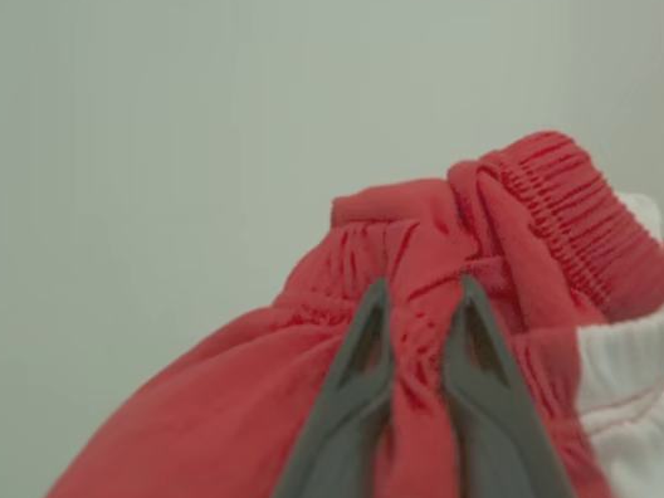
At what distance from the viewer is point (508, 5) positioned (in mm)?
545

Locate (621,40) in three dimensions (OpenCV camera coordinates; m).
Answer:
(0.300, -0.217, 0.610)

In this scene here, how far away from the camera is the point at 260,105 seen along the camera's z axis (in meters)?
0.46

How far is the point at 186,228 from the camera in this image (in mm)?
440

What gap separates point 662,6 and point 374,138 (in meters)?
0.39

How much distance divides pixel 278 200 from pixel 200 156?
0.06 m

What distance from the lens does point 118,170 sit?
419 mm

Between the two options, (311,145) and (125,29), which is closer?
(125,29)

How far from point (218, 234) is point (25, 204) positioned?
0.389ft

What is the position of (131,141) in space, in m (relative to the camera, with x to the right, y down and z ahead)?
(-0.128, -0.069, 0.421)

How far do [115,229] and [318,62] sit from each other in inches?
7.49

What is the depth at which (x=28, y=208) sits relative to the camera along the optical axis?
15.70 inches

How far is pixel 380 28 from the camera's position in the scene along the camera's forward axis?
492 mm

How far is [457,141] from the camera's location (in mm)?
534

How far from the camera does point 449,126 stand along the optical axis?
1.734ft

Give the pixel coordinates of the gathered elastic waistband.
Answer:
(562,210)

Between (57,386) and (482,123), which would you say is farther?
(482,123)

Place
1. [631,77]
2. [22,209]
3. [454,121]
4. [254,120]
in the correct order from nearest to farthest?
[22,209]
[254,120]
[454,121]
[631,77]
